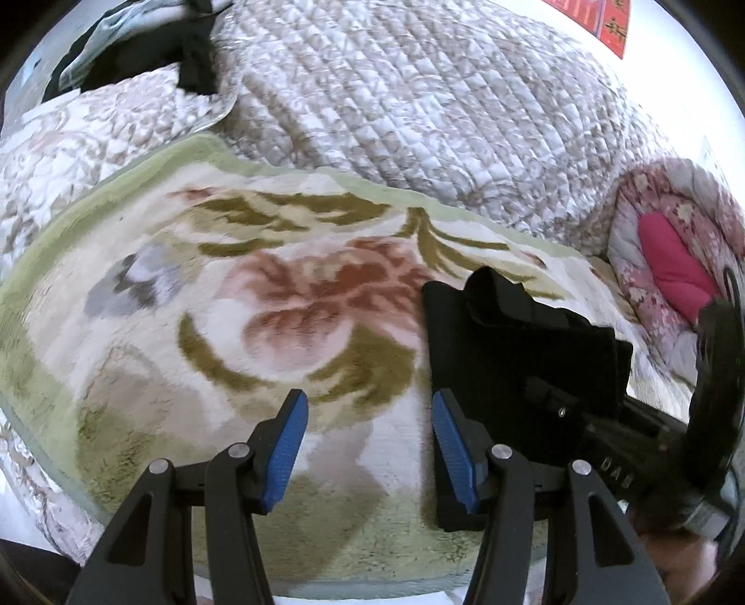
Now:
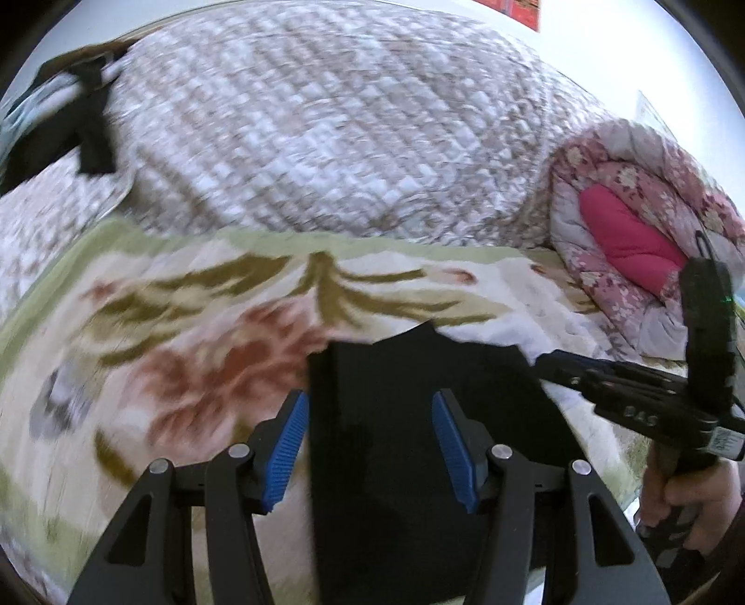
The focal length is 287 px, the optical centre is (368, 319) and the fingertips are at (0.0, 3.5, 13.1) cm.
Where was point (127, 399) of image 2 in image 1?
[226, 291]
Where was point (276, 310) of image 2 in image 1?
[385, 244]
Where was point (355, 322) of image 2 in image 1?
[452, 272]
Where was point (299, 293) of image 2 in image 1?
[403, 236]
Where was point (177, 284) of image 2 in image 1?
[285, 201]
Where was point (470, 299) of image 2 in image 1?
[544, 278]
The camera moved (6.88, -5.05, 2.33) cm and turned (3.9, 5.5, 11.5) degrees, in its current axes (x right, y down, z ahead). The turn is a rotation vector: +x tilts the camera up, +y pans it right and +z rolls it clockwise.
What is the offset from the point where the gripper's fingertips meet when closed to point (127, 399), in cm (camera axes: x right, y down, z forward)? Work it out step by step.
In image 1: (226, 291)
Lens distortion: too large to triangulate
Depth by eye: about 16.7 cm
Right of the camera: about -19.8 cm
Down from the camera: about 6.6 cm
From the fingertips = (right, down, depth) - fingertips = (-19.8, 6.6, 16.7) - (0.0, 3.5, 13.1) = (-19.8, 3.1, 3.6) cm
Between the fingers? no
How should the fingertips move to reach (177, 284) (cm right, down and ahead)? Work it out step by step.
In image 1: (285, 201)
Lens distortion: too large to triangulate
Depth by eye: about 26.5 cm
Right of the camera: about -21.1 cm
Down from the camera: about -4.0 cm
From the fingertips = (right, down, depth) - fingertips = (-21.1, -4.0, 26.5) - (0.0, 3.5, 13.1) = (-21.1, -7.5, 13.4) cm
Between the fingers? no
